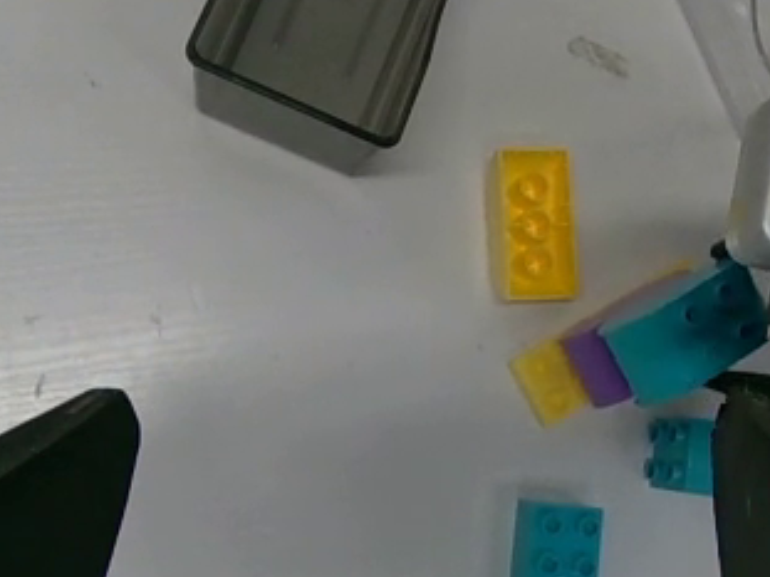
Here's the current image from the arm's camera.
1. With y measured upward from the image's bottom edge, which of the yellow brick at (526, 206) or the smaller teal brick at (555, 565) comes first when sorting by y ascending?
the smaller teal brick
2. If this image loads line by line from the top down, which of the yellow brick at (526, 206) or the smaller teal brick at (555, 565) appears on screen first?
the yellow brick
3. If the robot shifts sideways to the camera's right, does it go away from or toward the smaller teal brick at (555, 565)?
toward
